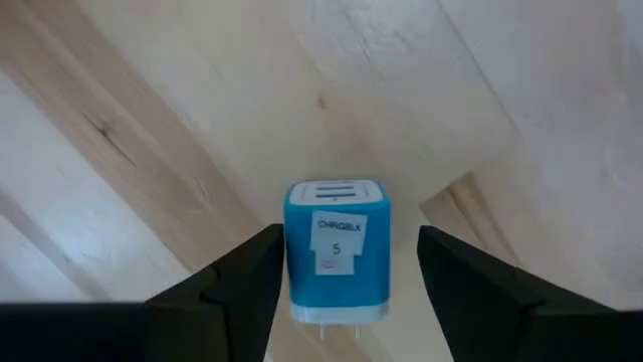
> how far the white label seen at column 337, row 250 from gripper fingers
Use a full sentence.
From the fingertips, the distance to the white label seen at column 337, row 250 comes to 0.9 inches.
